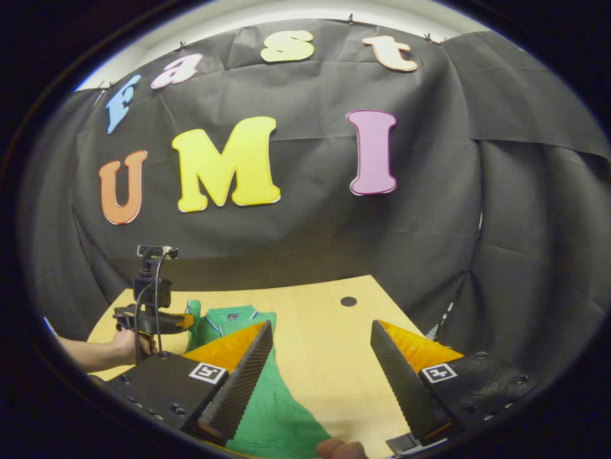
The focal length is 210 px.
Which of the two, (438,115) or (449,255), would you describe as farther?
(449,255)

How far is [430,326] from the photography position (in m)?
0.765

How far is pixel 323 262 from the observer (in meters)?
0.708

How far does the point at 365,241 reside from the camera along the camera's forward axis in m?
0.689

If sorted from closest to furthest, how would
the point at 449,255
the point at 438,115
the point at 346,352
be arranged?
1. the point at 346,352
2. the point at 438,115
3. the point at 449,255

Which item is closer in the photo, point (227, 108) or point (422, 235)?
point (227, 108)

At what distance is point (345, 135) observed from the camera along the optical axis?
1.803ft

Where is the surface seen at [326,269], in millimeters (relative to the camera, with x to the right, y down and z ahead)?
(77, 167, 725)

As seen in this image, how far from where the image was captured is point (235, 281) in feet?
2.260

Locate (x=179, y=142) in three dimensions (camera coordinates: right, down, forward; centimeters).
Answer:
(-42.5, -32.8, 51.9)

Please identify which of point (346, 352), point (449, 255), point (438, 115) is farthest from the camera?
point (449, 255)

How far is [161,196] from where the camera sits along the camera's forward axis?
1.825 feet

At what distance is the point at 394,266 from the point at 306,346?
47.1 cm

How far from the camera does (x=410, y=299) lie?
70.5cm

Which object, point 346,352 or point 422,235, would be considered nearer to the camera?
point 346,352

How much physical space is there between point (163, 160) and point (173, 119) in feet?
0.571

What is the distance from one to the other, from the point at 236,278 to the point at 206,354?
2.105ft

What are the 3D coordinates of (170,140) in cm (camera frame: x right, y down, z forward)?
(-47.1, -34.6, 51.4)

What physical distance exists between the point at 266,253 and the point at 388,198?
1.477ft

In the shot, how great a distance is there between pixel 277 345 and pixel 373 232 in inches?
19.95

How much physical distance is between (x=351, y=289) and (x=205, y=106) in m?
0.898

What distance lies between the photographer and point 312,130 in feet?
1.803

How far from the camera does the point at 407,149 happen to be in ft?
1.809
